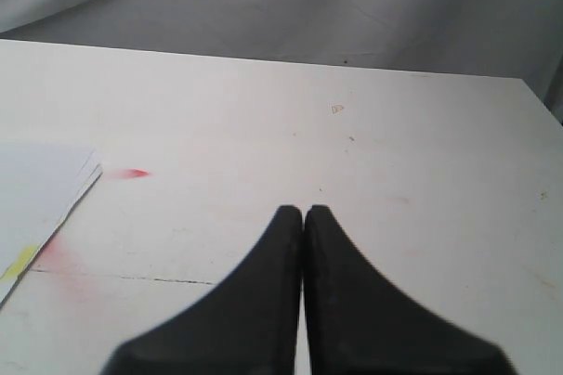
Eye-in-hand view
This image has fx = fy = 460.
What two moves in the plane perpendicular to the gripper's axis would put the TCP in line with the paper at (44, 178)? left: 22.4 centimetres / down: 10.8 centimetres
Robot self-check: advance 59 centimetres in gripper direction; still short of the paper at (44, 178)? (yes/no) no
